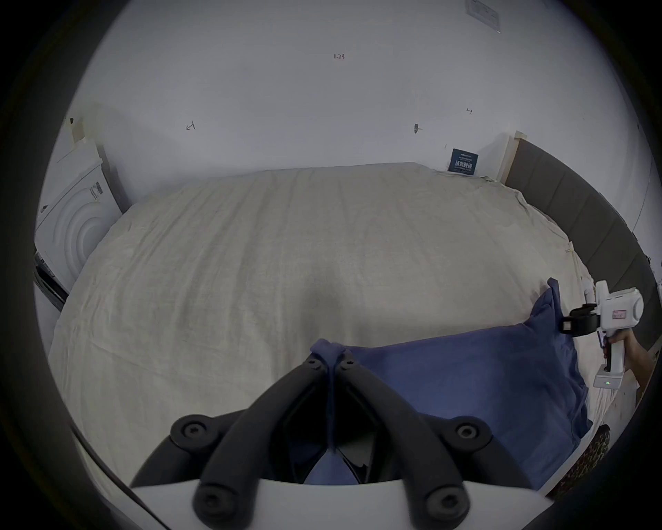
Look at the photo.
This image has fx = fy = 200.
closer: the spot at <460, 139> or the spot at <223, 324>	the spot at <223, 324>
the spot at <252, 168> camera range	755 mm
lens-to-spot at <499, 228> distance	439 mm
the spot at <334, 202> depth from viewpoint	501 mm
